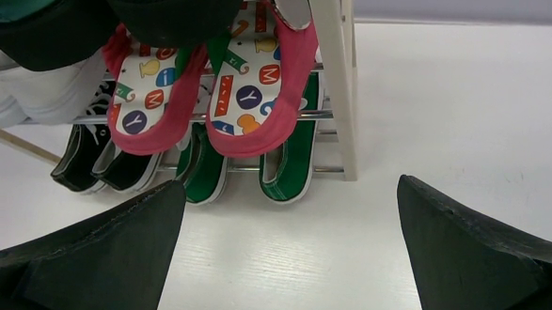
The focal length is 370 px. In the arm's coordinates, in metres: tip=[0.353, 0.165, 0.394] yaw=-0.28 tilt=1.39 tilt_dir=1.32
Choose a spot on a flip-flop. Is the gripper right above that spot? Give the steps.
Flip-flop: pixel (261, 62)
Spot straight below the gripper: (351, 293)
Error right in the image ≈ -0.056 m
Error up in the image ≈ 0.181 m
Image right, in the arm's axes = (cos(yaw), sin(yaw)) = (cos(-0.28), sin(-0.28)) = (0.961, -0.276)
Image up, in the arm's axes = (-sin(yaw), cos(yaw)) = (0.276, 0.961)
Move = error right · image right + error up · image up = -0.056 · (0.961, -0.276) + 0.181 · (0.276, 0.961) = (-0.004, 0.189) m
Goal = tip + move = (0.353, 0.165) + (-0.004, 0.189) = (0.349, 0.354) m
Length of the move = √((-0.004)² + 0.189²) = 0.189 m
Lined up (within 0.02 m)? 0.189 ≥ 0.02, so no
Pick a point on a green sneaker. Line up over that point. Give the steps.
Green sneaker: pixel (201, 167)
Spot straight below the gripper: (351, 293)
Error right in the image ≈ -0.176 m
Error up in the image ≈ 0.147 m
Image right, in the arm's axes = (cos(yaw), sin(yaw)) = (cos(-0.28), sin(-0.28)) = (0.961, -0.276)
Image up, in the arm's axes = (-sin(yaw), cos(yaw)) = (0.276, 0.961)
Move = error right · image right + error up · image up = -0.176 · (0.961, -0.276) + 0.147 · (0.276, 0.961) = (-0.129, 0.190) m
Goal = tip + move = (0.353, 0.165) + (-0.129, 0.190) = (0.224, 0.355) m
Length of the move = √((-0.129)² + 0.190²) = 0.230 m
Lined up to begin with (within 0.02 m)? 0.230 ≥ 0.02, so no
